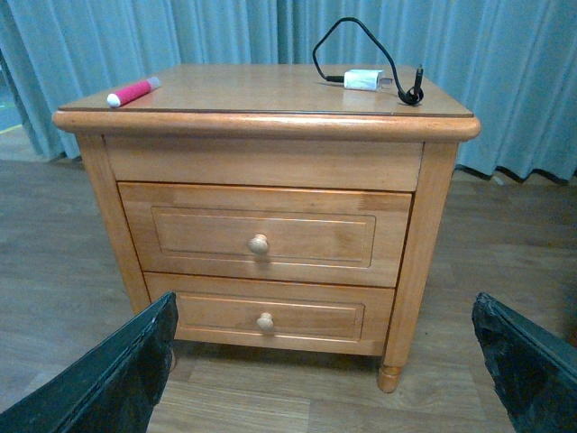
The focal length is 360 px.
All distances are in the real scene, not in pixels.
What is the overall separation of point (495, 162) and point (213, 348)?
1.24 meters

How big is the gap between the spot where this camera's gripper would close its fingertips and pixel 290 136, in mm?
319

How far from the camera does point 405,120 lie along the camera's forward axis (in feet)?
1.23

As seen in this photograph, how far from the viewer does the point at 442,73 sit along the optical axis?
49.22 inches

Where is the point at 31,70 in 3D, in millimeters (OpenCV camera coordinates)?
(-1060, -617, 1461)

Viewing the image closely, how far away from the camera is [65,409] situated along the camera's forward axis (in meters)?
0.06

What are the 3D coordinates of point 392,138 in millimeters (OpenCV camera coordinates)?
(111, -88, 383)

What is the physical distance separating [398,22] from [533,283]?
2.991ft

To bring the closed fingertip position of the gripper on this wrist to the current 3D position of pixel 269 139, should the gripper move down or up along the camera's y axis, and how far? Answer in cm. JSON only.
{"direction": "up", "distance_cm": 11.5}

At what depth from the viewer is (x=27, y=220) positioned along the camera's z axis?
45.73 inches

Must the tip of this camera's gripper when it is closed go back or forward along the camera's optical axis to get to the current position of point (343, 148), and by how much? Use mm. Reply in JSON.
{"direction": "forward", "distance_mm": 302}

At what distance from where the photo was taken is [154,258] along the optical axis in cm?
51.9

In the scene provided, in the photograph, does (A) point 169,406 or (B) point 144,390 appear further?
(A) point 169,406

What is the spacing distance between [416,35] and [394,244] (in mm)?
1040

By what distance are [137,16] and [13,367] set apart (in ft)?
3.82

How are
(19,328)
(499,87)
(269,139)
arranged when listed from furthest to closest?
(499,87) → (19,328) → (269,139)

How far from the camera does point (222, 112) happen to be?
398mm

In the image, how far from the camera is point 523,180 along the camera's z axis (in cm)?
136.1

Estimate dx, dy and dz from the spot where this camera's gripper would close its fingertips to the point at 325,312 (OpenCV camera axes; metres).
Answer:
(0.046, 0.115, 0.439)

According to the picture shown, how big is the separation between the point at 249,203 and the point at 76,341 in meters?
0.56

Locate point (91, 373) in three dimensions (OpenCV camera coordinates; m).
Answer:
(-0.037, 0.029, 0.067)

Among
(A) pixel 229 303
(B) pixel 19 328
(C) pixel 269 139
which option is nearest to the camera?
(C) pixel 269 139

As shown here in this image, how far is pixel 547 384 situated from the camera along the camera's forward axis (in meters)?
0.07

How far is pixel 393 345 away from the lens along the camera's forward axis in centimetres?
56.0

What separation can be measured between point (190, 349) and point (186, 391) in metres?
0.09

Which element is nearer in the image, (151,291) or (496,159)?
(151,291)

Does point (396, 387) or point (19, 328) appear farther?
point (19, 328)
